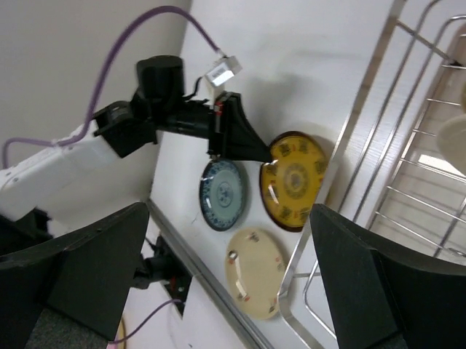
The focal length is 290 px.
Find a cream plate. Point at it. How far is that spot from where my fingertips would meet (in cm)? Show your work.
Where the fingertips would meet: at (228, 209), depth ≈ 14.9 cm
Cream plate: at (255, 263), depth ≈ 50.3 cm
Ahead = object depth − fingertip depth = 50.3 − 14.9 = 35.4 cm
Right of the fingertips ≈ 3.4 cm
Down from the fingertips ≈ 14.1 cm
Distance = √(ahead² + right² + down²) = √(35.4² + 3.4² + 14.1²) = 38.3 cm
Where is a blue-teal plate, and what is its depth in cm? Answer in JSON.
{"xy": [222, 200], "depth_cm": 58.7}
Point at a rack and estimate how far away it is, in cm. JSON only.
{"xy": [426, 172], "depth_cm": 28.7}
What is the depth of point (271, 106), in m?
0.50
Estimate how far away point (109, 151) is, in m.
0.43
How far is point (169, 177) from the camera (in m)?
0.80
